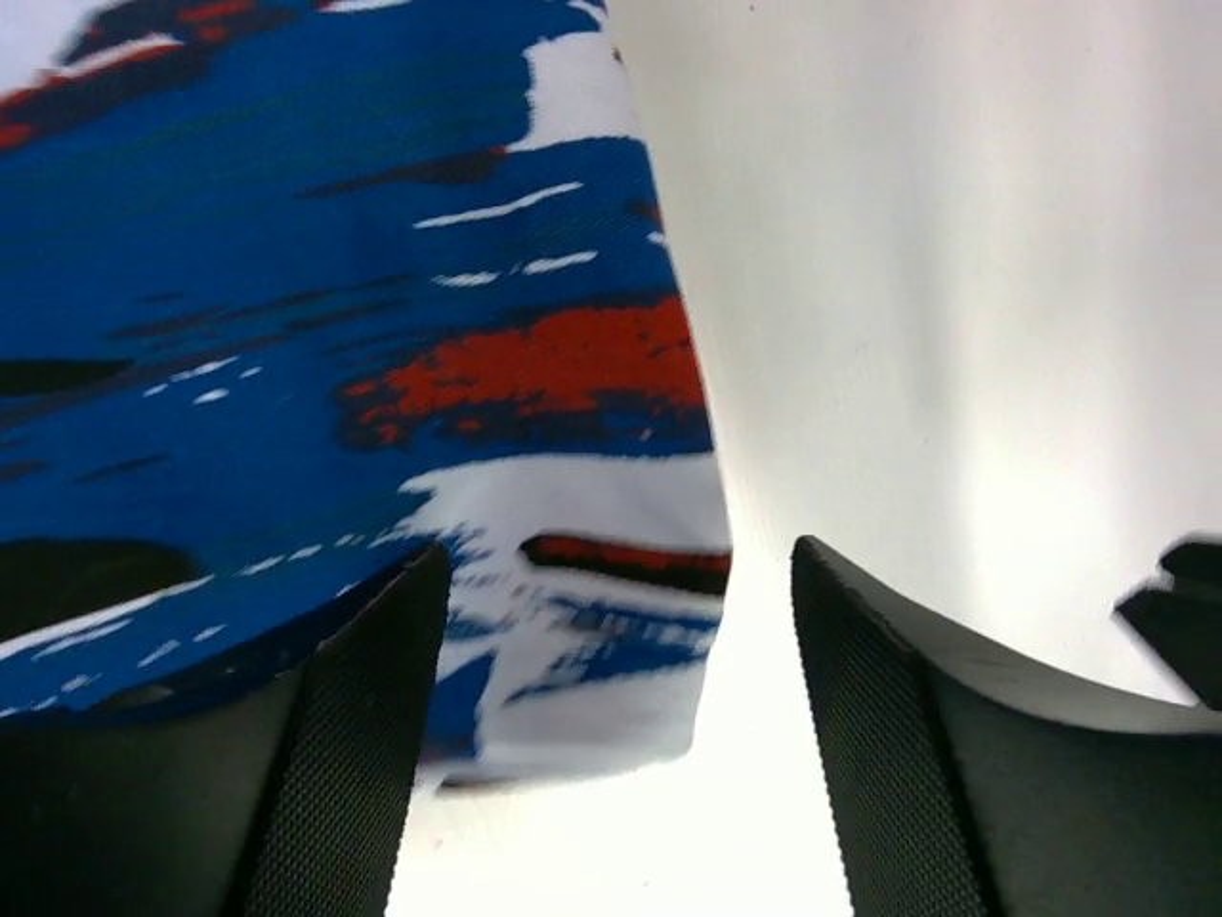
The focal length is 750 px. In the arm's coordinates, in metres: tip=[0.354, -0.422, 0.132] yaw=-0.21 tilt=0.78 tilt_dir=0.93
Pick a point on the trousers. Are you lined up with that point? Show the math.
Trousers: at (342, 287)
Spot straight below the gripper: (491, 459)
Error right in the image ≈ -0.043 m
Error up in the image ≈ 0.056 m
Image right, in the arm's axes = (cos(yaw), sin(yaw)) = (cos(-0.21), sin(-0.21)) = (0.978, -0.208)
Image up, in the arm's axes = (-sin(yaw), cos(yaw)) = (0.208, 0.978)
Move = error right × image right + error up × image up = -0.043 × (0.978, -0.208) + 0.056 × (0.208, 0.978) = (-0.030, 0.064) m
New position = tip + move = (0.354, -0.422) + (-0.030, 0.064) = (0.324, -0.358) m
Length of the move = √((-0.030)² + 0.064²) = 0.071 m
Lined up (within 0.02 m)? 0.071 ≥ 0.02, so no
